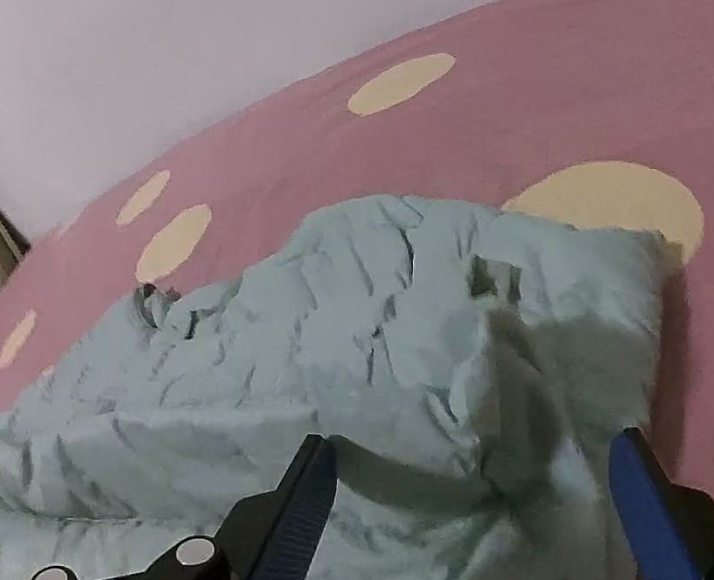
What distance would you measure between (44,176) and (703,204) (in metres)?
1.12

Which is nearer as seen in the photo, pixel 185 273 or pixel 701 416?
pixel 701 416

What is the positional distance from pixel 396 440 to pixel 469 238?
11.2 cm

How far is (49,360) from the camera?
0.54m

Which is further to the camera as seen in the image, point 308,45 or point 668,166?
point 308,45

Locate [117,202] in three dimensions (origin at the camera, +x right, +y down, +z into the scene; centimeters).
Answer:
(-39.3, -14.0, 79.8)

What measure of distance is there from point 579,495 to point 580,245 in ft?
0.33

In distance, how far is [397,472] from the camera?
162 mm

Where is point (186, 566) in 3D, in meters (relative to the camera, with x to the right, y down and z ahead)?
(-0.029, 0.042, 0.074)

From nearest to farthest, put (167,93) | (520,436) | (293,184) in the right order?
1. (520,436)
2. (293,184)
3. (167,93)

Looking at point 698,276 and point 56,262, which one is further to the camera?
point 56,262

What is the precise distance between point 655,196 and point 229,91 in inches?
25.33

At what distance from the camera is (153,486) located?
0.24m

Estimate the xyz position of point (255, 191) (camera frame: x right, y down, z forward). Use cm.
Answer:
(-9.9, -9.3, 49.7)

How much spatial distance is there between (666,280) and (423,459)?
13.7 centimetres

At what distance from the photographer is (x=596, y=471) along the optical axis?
0.15m

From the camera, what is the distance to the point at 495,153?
33.5cm

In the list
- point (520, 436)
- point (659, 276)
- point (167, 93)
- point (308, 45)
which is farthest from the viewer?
point (167, 93)

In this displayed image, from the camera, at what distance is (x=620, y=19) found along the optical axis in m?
0.38

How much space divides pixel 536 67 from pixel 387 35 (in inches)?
11.28

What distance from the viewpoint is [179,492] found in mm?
228

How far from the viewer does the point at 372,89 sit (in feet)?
1.70

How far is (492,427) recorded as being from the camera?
150 mm
